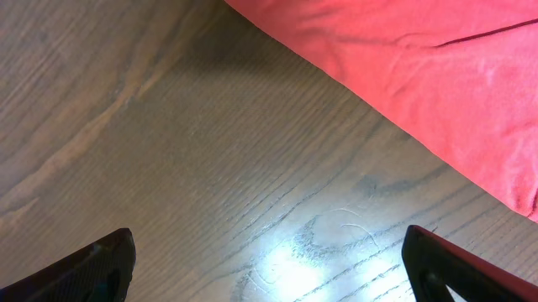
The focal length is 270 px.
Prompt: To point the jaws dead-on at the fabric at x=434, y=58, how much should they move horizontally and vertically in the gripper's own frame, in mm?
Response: 130 mm right, then 49 mm up.

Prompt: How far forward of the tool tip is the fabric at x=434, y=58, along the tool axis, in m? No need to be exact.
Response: Approx. 0.15 m.

